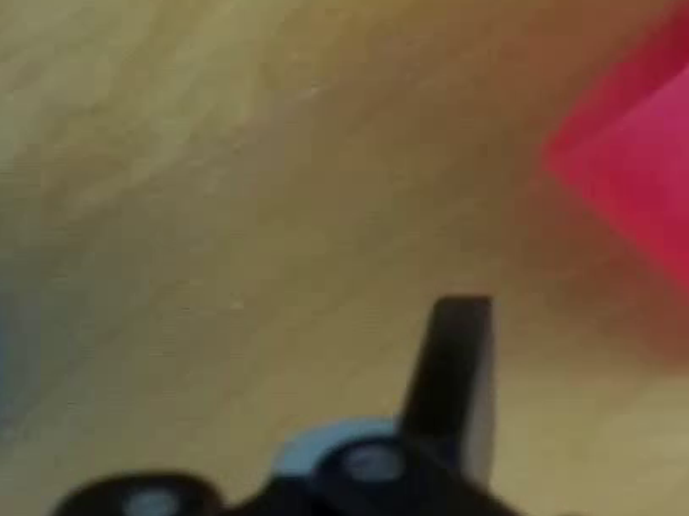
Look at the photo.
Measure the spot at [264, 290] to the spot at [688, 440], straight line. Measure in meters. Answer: Close to 0.102 m.
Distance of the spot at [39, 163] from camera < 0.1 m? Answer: no
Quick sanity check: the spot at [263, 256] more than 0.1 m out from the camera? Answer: yes
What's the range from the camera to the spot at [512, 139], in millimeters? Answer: The depth is 274 mm.
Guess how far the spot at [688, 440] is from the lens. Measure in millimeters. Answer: About 273 mm.
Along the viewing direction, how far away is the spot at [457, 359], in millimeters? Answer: Roughly 139 mm from the viewpoint.
